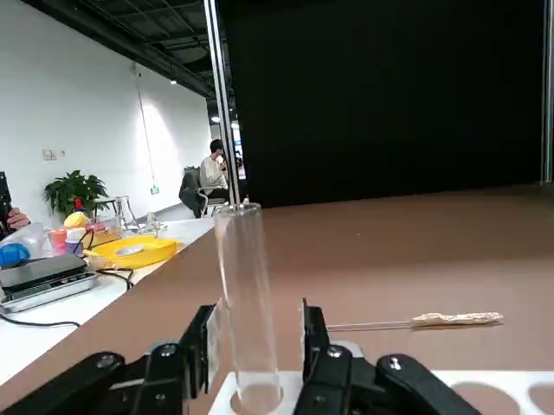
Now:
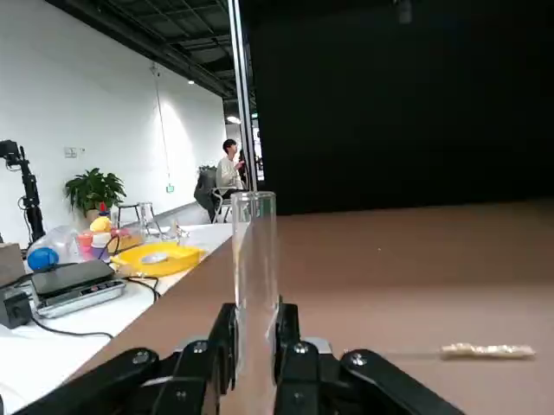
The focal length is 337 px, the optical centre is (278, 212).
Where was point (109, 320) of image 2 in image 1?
[78, 309]
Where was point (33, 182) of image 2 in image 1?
[3, 180]
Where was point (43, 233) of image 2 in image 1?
[13, 230]
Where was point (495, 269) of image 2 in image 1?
[469, 247]
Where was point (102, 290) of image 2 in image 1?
[73, 282]
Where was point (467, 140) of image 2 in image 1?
[444, 128]
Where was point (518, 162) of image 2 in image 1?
[494, 149]
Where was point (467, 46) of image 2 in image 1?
[441, 35]
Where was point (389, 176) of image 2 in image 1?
[369, 166]
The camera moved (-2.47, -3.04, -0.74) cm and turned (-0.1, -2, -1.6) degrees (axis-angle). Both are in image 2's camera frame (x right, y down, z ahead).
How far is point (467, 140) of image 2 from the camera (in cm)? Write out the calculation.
Match in image 1: (444, 128)
Lens distortion: small
Without the rotation = (444, 128) rotated by (0.1, 2, 1.6) degrees = (461, 131)
Shift in y = 131 - 140 = -9 px, too small to triangulate
Depth by eye: about 120.5 cm
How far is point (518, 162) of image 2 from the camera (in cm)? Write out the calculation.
Match in image 1: (494, 149)
Lens distortion: small
Without the rotation = (494, 149) rotated by (0.1, 2, 1.6) degrees = (513, 153)
Shift in y = 153 - 162 = -9 px, too small to triangulate
Depth by eye: about 118.7 cm
